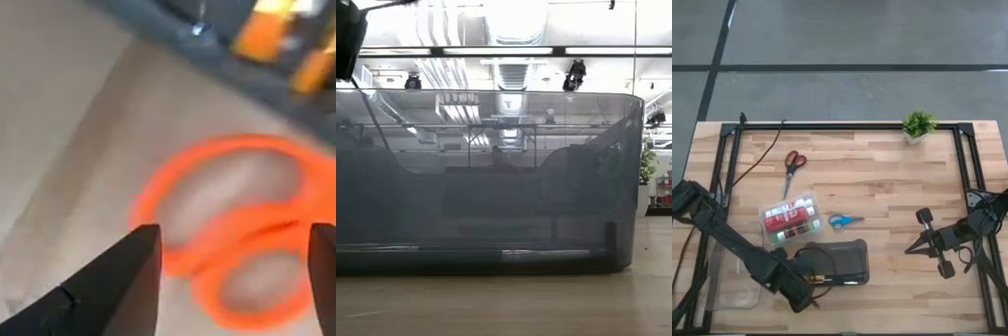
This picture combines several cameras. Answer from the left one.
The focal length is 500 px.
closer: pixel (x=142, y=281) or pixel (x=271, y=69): pixel (x=142, y=281)
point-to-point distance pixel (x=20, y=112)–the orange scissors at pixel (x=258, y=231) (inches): 3
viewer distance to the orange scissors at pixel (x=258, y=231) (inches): 5
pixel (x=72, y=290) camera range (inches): 3
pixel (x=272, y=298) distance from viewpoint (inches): 6
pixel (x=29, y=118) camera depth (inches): 5
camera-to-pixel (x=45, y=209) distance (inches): 5
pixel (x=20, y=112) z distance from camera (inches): 5
